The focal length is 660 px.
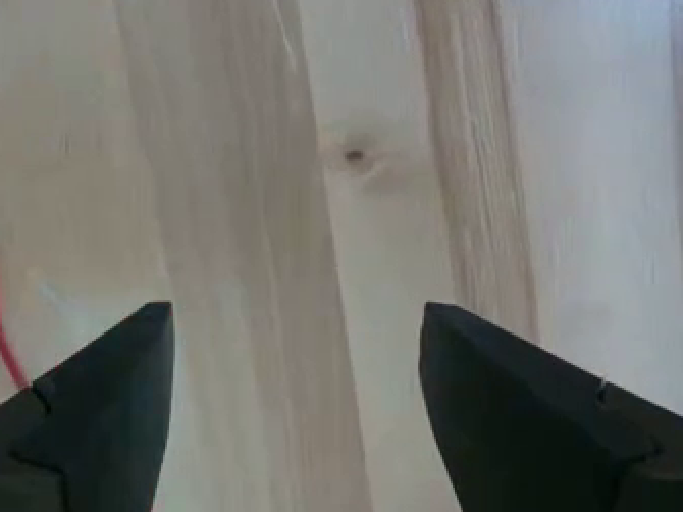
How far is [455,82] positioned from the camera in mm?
182

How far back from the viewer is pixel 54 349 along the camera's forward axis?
6.08 inches

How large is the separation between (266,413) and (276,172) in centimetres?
6.5

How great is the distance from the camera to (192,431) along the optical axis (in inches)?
6.80

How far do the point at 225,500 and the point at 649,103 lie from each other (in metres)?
0.168

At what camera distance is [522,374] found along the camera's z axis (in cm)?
8.2

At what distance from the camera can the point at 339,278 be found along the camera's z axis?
0.591 ft

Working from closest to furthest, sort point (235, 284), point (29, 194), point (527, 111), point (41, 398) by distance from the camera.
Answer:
point (41, 398) < point (29, 194) < point (235, 284) < point (527, 111)

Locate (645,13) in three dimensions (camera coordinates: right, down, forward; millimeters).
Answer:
(87, -70, 201)

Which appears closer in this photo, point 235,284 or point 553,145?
point 235,284

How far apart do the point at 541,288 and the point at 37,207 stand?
0.143 m

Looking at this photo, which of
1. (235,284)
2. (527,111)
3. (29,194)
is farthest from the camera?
(527,111)

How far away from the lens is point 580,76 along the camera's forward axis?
197mm

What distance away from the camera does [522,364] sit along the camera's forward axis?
86 mm

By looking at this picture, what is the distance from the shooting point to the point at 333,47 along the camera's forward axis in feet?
0.548

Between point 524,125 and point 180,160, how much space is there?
98mm

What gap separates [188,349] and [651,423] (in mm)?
119

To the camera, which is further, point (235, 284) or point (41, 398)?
point (235, 284)

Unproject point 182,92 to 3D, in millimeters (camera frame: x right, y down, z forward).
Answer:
(-38, -39, 154)

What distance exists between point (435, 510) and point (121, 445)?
0.154 metres

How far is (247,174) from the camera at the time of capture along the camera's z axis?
165 millimetres

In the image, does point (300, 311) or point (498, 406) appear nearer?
point (498, 406)

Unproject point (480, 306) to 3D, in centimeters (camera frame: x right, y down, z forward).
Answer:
(3.9, 1.4, 19.9)
